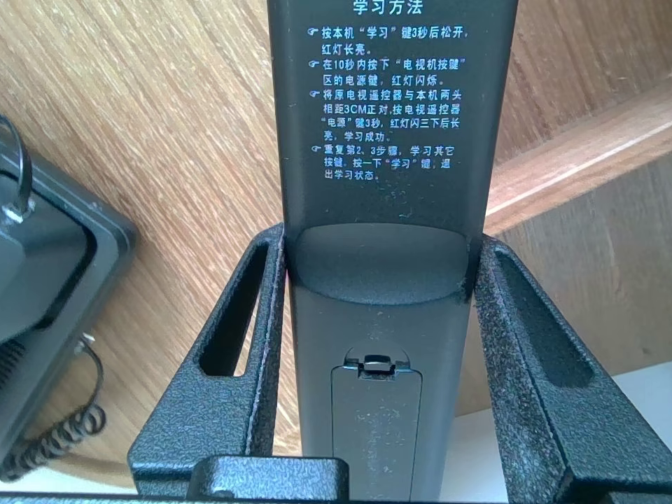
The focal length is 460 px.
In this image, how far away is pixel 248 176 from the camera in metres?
0.228

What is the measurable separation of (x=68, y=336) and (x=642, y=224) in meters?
0.824

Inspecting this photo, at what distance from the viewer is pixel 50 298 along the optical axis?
8.00 inches

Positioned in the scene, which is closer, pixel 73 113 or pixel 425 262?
pixel 425 262

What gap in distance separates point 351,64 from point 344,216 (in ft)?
0.107

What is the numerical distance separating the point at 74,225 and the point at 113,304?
0.230ft

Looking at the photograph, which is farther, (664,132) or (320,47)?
(664,132)

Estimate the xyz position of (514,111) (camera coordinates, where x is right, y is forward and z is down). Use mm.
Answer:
(107, 272, -84)

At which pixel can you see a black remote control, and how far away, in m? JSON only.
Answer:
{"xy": [385, 126], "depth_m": 0.096}

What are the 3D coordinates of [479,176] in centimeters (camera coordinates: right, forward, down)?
(3.1, 10.0, -1.6)

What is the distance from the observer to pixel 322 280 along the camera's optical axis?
112 millimetres

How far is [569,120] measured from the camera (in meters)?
0.270

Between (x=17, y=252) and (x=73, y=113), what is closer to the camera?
(x=17, y=252)

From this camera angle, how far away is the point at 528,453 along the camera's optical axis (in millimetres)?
75

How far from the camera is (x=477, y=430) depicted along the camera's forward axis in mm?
940

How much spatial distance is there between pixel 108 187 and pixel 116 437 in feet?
0.558

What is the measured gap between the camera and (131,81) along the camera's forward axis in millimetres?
223

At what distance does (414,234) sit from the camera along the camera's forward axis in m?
0.105
